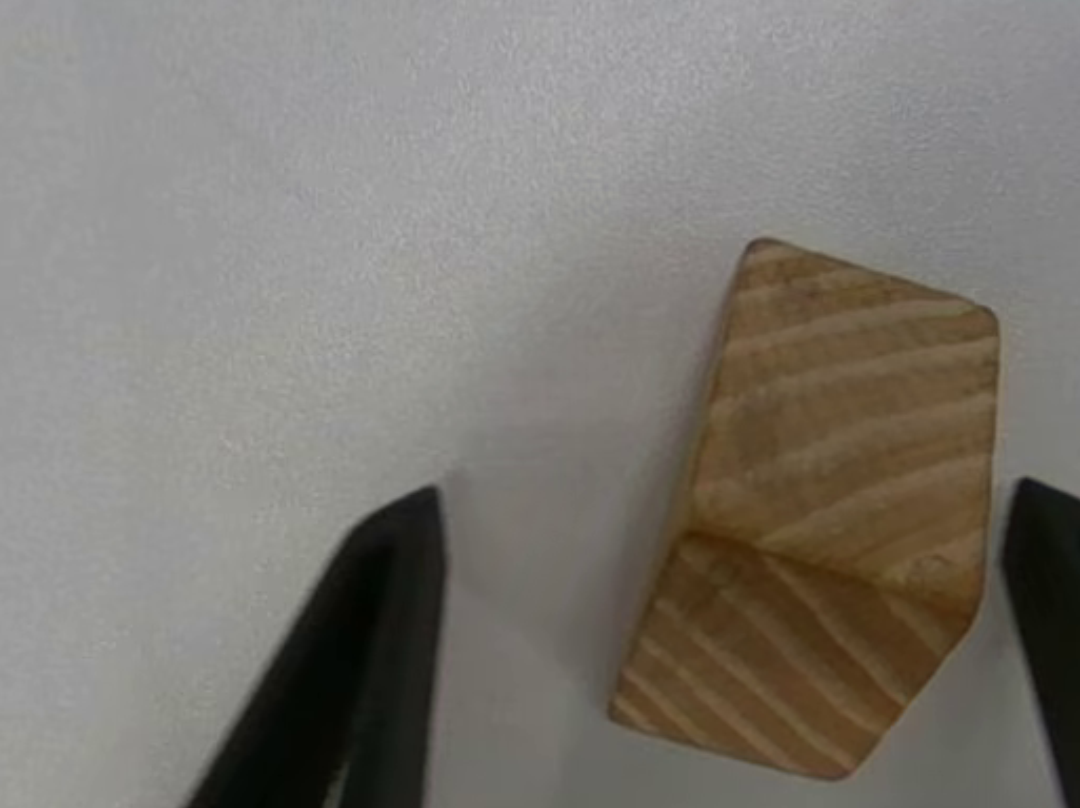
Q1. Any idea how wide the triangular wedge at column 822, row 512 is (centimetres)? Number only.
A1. 2.5

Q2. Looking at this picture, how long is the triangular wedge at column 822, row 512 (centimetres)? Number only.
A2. 4.7

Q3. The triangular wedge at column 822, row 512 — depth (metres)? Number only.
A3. 0.107

